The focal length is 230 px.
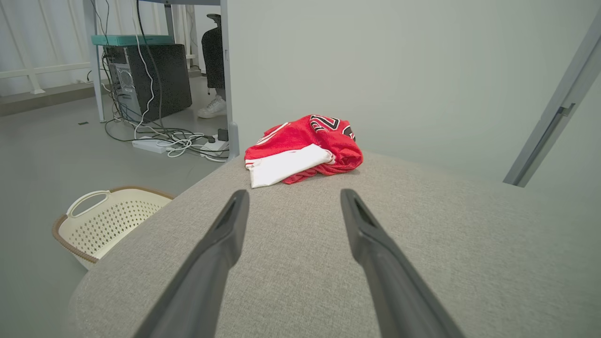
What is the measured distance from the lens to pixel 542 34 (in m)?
0.51

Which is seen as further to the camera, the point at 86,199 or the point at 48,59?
the point at 48,59

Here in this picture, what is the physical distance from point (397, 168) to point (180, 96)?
1693 mm

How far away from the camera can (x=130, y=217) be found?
2.342 feet

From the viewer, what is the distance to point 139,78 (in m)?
1.35

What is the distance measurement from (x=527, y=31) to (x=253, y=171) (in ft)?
2.32

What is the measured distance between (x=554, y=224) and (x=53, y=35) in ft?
7.97

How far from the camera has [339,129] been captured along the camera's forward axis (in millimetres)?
419

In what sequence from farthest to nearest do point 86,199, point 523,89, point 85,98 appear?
point 85,98 → point 86,199 → point 523,89

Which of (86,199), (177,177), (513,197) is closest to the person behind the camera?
(513,197)

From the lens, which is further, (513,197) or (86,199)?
(86,199)

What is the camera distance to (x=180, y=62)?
5.107 feet

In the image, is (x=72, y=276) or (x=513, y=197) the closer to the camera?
(x=513, y=197)

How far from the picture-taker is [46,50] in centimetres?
139.7

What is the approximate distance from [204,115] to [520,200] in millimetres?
1733

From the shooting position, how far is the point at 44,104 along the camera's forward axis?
1.54 metres

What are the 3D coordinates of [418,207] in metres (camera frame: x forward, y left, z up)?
(0.318, -0.161, -0.059)

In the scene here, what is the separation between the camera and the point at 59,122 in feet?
4.64

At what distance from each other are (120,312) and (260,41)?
785 millimetres

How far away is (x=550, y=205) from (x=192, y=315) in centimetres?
52.5

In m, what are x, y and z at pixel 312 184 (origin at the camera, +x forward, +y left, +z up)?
(0.356, -0.019, -0.031)

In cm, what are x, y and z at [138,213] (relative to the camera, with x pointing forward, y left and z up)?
(72.2, 50.8, -15.5)

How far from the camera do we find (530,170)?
25.16 inches
